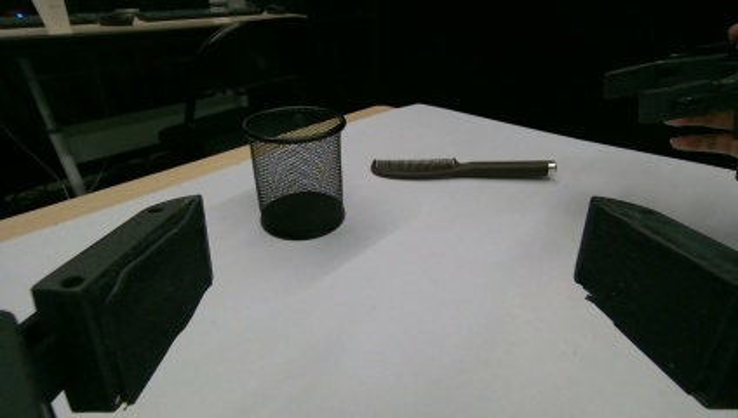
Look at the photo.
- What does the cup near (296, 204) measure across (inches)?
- 2.9 inches
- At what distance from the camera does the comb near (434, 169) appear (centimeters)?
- 45.1 centimeters
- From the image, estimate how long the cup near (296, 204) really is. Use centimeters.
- 12.8 centimeters
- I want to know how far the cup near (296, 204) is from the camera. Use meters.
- 0.328 meters
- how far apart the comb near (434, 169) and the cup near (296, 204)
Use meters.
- 0.191 meters
